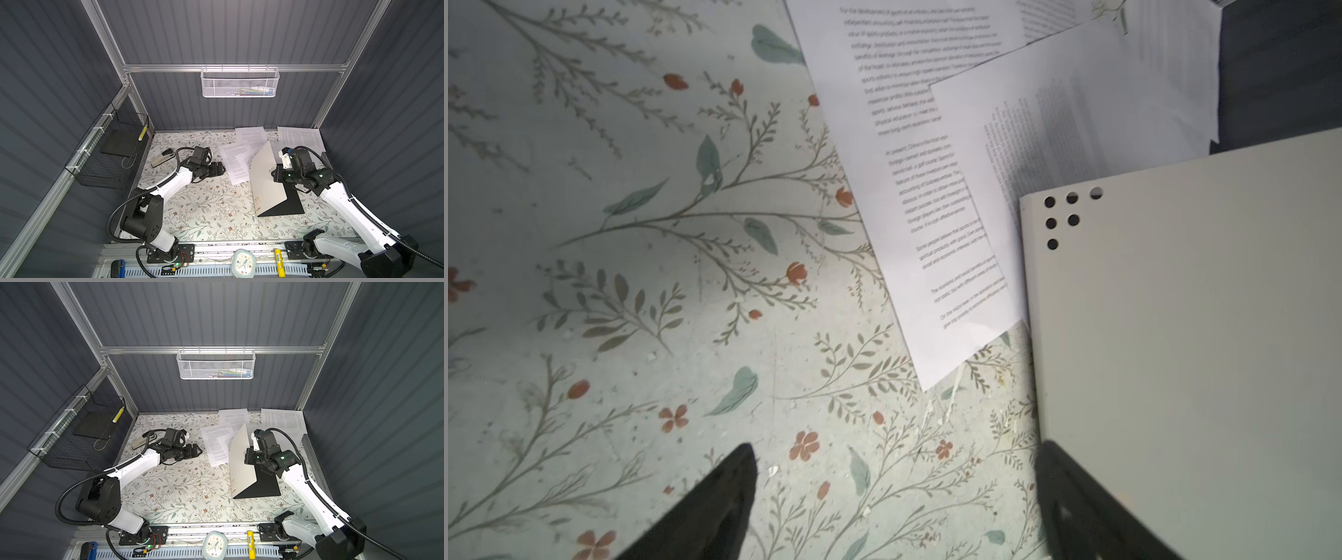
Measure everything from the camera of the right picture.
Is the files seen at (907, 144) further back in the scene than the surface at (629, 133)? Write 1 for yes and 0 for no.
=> 1
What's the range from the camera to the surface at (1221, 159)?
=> 17.9 centimeters from the camera.
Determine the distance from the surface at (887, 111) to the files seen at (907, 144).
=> I get 2.5 centimeters.
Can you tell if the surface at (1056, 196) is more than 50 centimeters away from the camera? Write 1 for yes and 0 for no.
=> 0
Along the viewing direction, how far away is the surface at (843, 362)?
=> 19.2 centimeters or so.
